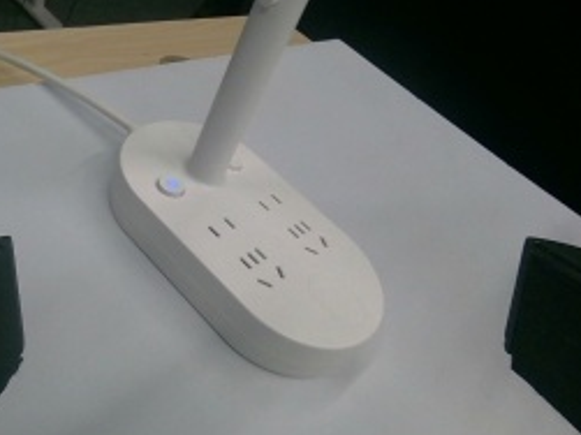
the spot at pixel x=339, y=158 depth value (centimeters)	44
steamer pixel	No steamer visible.
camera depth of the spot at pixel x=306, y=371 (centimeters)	26
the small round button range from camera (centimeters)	27
